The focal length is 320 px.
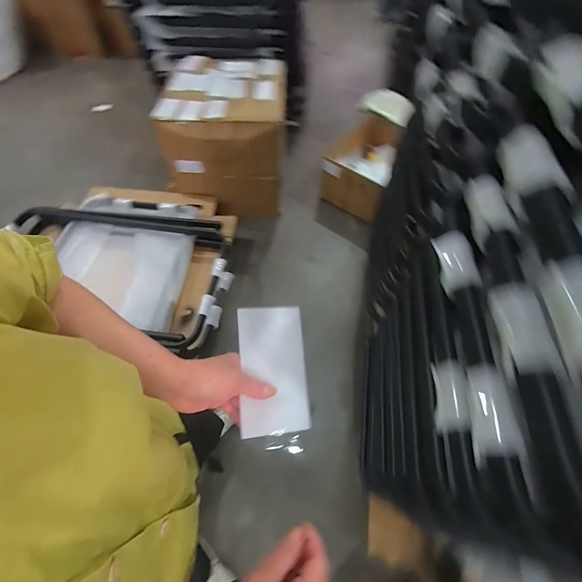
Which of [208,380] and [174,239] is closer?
[208,380]

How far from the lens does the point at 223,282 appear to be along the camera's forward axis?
135.0 cm

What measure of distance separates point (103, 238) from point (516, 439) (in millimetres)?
1692

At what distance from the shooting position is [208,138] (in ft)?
4.75

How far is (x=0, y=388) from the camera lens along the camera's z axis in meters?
0.16

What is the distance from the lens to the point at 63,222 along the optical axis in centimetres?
154.3

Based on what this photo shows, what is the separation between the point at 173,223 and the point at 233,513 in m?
1.18

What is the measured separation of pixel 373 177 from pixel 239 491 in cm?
148.4

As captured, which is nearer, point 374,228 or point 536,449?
point 536,449

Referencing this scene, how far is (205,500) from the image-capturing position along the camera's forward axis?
1044 millimetres

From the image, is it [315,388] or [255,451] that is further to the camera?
[315,388]

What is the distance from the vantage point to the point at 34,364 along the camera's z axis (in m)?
0.18

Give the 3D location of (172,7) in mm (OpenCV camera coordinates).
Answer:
(-605, -1444, 1635)

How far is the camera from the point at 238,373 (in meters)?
0.34

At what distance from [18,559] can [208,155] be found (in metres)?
1.58

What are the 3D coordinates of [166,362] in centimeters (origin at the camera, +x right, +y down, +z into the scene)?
(-12.7, 7.3, 32.7)

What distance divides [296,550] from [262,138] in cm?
150.0

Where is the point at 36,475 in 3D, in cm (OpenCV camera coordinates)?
(-12.7, 9.2, 16.1)

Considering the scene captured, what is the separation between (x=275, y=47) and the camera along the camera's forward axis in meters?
1.88

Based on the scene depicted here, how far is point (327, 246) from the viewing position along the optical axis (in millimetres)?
1742

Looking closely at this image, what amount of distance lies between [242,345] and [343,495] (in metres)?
0.87

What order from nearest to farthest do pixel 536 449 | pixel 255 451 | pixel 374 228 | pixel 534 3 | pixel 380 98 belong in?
pixel 536 449 < pixel 534 3 < pixel 255 451 < pixel 374 228 < pixel 380 98

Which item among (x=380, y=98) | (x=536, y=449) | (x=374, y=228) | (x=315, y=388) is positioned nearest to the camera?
(x=536, y=449)
